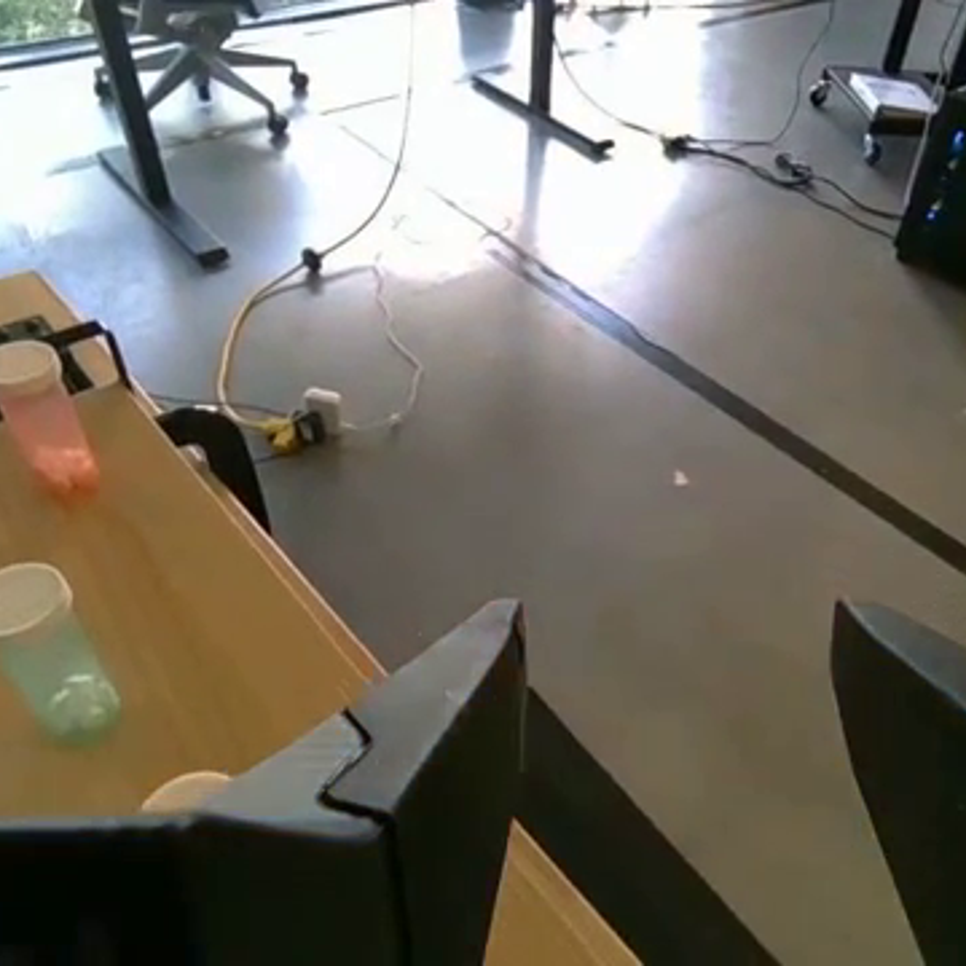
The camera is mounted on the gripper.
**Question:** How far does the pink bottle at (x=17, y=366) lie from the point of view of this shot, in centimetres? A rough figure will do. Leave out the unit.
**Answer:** 32

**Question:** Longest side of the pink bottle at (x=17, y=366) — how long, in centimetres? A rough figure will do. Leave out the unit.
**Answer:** 6

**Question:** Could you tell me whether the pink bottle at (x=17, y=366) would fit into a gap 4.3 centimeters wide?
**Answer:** Yep.

